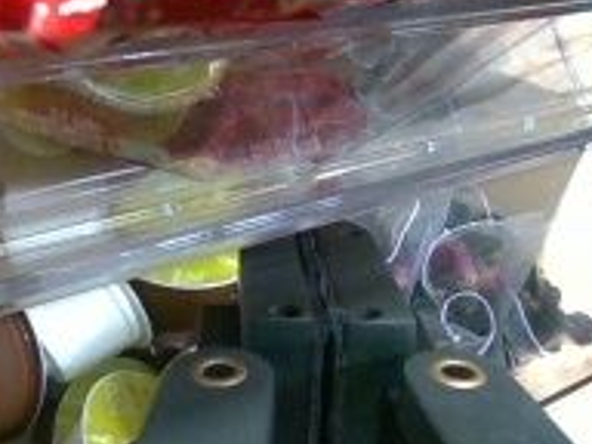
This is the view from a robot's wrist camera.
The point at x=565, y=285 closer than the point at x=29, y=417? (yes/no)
no

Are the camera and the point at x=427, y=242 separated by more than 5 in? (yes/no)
yes

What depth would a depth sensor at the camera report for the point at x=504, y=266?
10.1 in

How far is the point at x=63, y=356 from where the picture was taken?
7.0 in

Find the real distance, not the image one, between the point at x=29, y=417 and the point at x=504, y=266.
6.9 in

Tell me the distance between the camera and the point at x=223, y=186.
6.3 in

